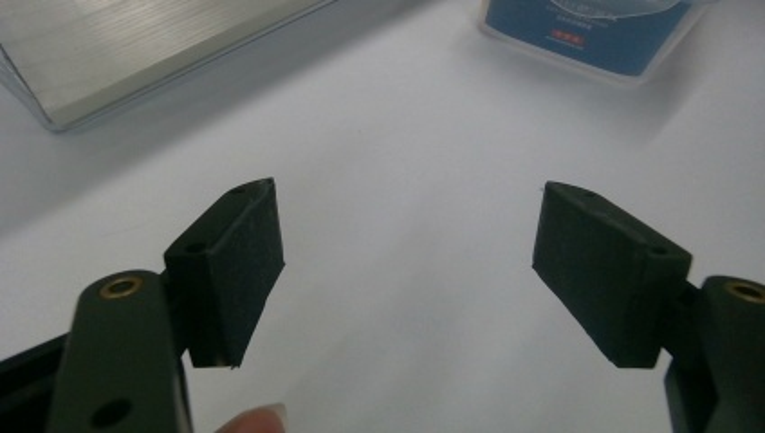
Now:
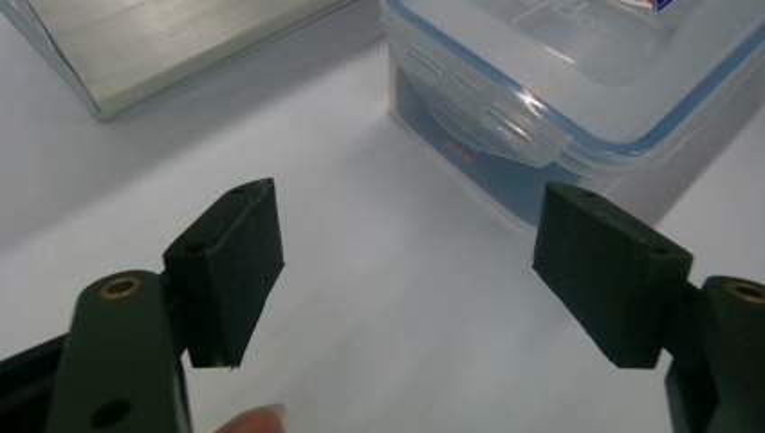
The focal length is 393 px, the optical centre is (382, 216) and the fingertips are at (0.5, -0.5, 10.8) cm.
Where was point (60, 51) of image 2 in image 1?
[10, 60]
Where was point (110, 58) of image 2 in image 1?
[64, 68]
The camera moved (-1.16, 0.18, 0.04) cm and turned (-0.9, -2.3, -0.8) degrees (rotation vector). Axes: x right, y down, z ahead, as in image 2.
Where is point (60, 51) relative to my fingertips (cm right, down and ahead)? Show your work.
In image 1: (10, 60)
Lens distortion: small
With the camera's turn undone = (10, 60) rotated by (0.9, 2.3, 0.8) degrees = (39, 54)
Shift in x = 39 - 60 = -21 px
Pixels from centre = 39 - 382 = -343 px
Depth = (focal length × move right - pixels from centre × move ahead) / shift = (393 × (-1.16) - (-343) × 0.04) / (-21) = (-455.88 - (-13.72)) / (-21) = -442.16 / (-21) = 21.1 cm
Right of the camera ≈ -17.5 cm
Down from the camera ≈ -8.9 cm
Offset = (right, down, depth) - fingertips = (-17.5, -8.9, 21.1) - (0.5, -0.5, 10.8) = (-18.0, -8.4, 10.3) cm
Would the fingertips close on that exact spot? no
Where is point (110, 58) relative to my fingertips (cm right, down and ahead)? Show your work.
In image 1: (64, 68)
Lens distortion: small
With the camera's turn undone = (64, 68) rotated by (0.9, 2.3, 0.8) degrees = (90, 61)
Shift in x = 90 - 110 = -20 px
Pixels from centre = 90 - 382 = -292 px
Depth = (focal length × move right - pixels from centre × move ahead) / shift = (393 × (-1.16) - (-292) × 0.04) / (-20) = (-455.88 - (-11.68)) / (-20) = -444.2 / (-20) = 22.2 cm
Right of the camera ≈ -15.5 cm
Down from the camera ≈ -9.1 cm
Offset = (right, down, depth) - fingertips = (-15.5, -9.1, 22.2) - (0.5, -0.5, 10.8) = (-16.0, -8.6, 11.4) cm
Would the fingertips close on that exact spot? no
